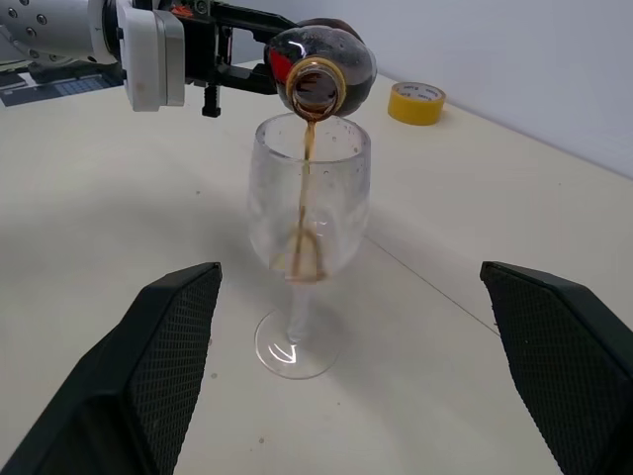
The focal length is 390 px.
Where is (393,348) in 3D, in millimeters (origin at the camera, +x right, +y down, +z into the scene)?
(64, 89, 307)

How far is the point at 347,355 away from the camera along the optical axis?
29.9cm

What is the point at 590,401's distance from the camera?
6.4cm

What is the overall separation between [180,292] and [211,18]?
0.221m

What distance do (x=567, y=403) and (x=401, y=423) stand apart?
0.708 feet

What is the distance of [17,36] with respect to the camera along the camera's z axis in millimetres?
245

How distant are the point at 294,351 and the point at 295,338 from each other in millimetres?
12

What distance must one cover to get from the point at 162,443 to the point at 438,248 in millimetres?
374

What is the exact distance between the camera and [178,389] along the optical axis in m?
0.072

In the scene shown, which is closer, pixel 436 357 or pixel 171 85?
pixel 171 85

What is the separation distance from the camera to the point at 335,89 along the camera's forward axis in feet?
0.608

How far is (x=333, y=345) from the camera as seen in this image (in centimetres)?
30.5

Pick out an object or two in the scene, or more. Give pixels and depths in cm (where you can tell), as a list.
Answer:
- yellow tape roll (415, 103): 62.6 cm
- drink (303, 203)
- bottle (321, 61): 17.9 cm
- wine glass (305, 238)

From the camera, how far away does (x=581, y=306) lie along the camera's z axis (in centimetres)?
7.0

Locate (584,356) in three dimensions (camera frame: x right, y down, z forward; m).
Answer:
(0.046, 0.020, 0.065)

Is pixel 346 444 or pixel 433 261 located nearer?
pixel 346 444

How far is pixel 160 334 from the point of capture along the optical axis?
0.215 ft
